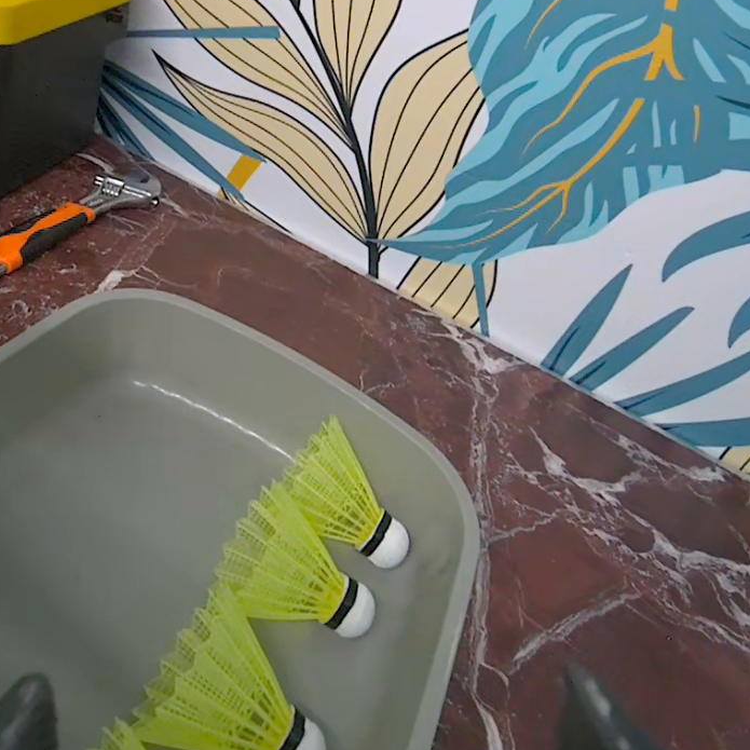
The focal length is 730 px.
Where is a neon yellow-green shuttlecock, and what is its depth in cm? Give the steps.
Location: (216, 705)
Edge pixels: (166, 655), (320, 732)
Span in pixels = √((320 − 166)² + (732 − 655)²) = 172 px
Actual span ≈ 7.5 cm
Depth = focal length × actual span ÷ span in pixels = 730 × 7.5 ÷ 172 = 31.8 cm
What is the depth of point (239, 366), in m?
0.44
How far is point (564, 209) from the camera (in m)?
0.58
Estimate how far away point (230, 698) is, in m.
0.30
